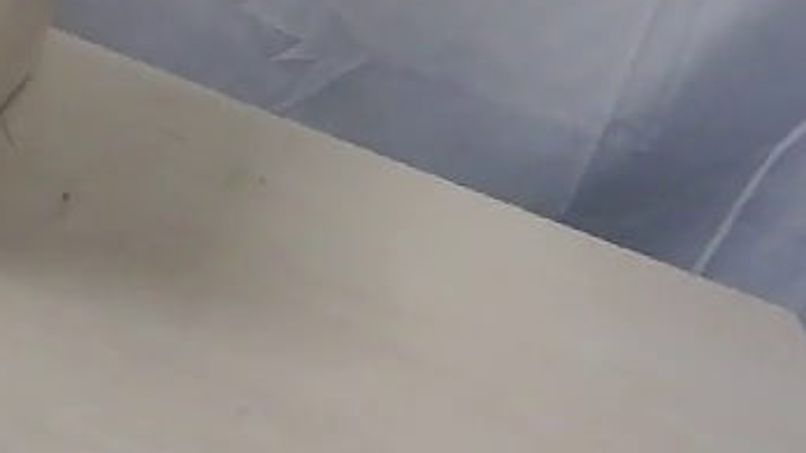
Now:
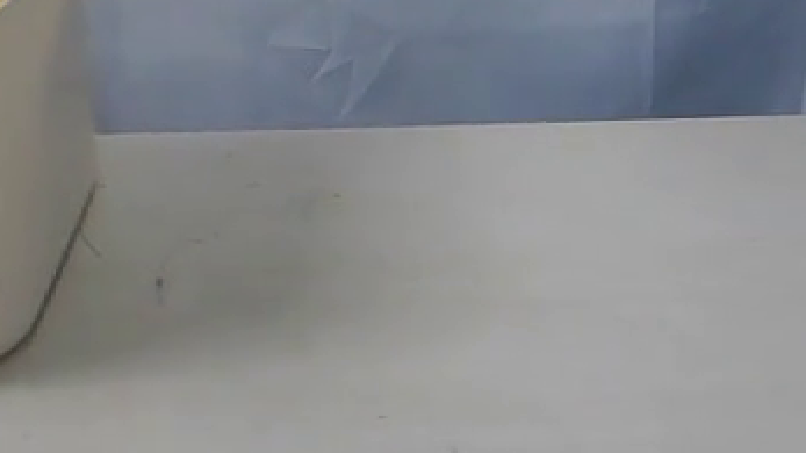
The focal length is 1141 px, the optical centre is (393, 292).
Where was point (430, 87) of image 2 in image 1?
[378, 113]
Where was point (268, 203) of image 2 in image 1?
[195, 161]
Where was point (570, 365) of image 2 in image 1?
[431, 427]
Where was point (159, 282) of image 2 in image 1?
[64, 195]
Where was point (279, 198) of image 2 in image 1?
[207, 161]
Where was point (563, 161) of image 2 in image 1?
[480, 233]
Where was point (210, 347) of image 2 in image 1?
[96, 279]
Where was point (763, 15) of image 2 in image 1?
[694, 173]
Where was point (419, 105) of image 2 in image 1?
[360, 126]
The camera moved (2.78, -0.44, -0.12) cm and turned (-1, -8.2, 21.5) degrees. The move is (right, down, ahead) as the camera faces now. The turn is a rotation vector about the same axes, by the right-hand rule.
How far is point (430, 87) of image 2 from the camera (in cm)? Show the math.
Same point in image 1: (378, 113)
Lens distortion: small
Corrected for the turn = (378, 113) rotated by (1, 8.2, -21.5) degrees = (469, 80)
Parallax in x = 469 - 430 = 39 px
Pixels from centre = 469 - 393 = 76 px
Depth = (focal length × move right - pixels from centre × move ahead) / parallax = (1141 × 2.78 - 76 × (-0.12)) / 39 = (3171.98 - (-9.12)) / 39 = 3181.1 / 39 = 81.6 cm
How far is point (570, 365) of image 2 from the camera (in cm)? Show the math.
Same point in image 1: (431, 427)
Lens distortion: small
Corrected for the turn = (431, 427) rotated by (1, 8.2, -21.5) degrees = (637, 355)
Parallax in x = 637 - 570 = 67 px
Pixels from centre = 637 - 393 = 244 px
Depth = (focal length × move right - pixels from centre × move ahead) / parallax = (1141 × 2.78 - 244 × (-0.12)) / 67 = (3171.98 - (-29.28)) / 67 = 3201.26 / 67 = 47.8 cm
